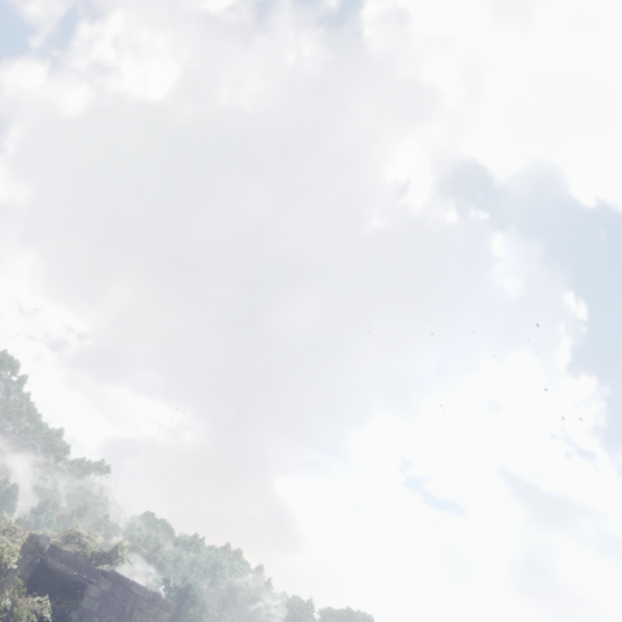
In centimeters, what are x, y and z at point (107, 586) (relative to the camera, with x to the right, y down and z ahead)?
(-909, 1184, 1988)

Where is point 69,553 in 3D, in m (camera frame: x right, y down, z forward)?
(-13.04, 12.70, 23.77)

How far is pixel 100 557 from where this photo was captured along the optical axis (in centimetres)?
2660

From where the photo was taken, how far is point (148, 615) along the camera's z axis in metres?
21.0

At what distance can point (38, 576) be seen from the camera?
22545mm

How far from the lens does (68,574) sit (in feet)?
63.6

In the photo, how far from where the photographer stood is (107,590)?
1985 cm

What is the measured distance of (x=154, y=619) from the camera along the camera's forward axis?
21154 millimetres

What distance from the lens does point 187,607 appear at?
145ft

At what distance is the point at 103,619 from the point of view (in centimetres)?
1956

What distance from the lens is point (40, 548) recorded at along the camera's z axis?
21.2 metres
